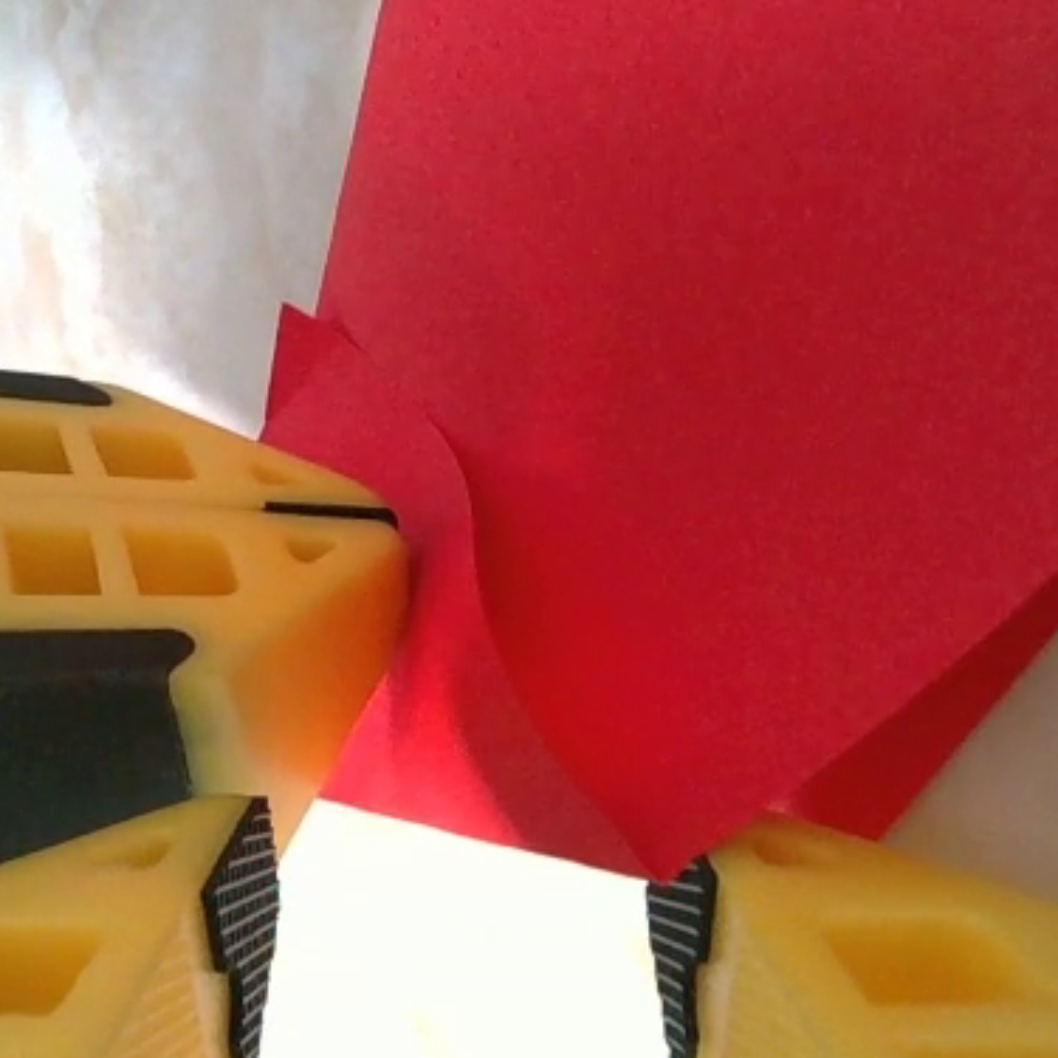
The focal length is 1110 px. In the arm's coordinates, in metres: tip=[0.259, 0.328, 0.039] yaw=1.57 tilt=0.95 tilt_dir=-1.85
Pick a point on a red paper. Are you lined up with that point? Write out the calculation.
Red paper: at (856, 162)
Spot straight below the gripper: (629, 774)
Gap right in the picture ≈ 0.015 m
Gap up in the picture ≈ 0.057 m
Picture right, in the arm's axes = (cos(yaw), sin(yaw)) = (cos(1.57), sin(1.57)) = (0.001, 1.000)
Picture up, in the arm's axes = (-sin(yaw), cos(yaw)) = (-1.000, 0.001)
Move = gap right × picture right + gap up × picture up = 0.015 × (0.001, 1.000) + 0.057 × (-1.000, 0.001) = (-0.057, 0.015) m
New position = tip + move = (0.259, 0.328) + (-0.057, 0.015) = (0.202, 0.343) m
Length of the move = √((-0.057)² + 0.015²) = 0.059 m
Lined up (within 0.02 m)? 0.059 ≥ 0.02, so no
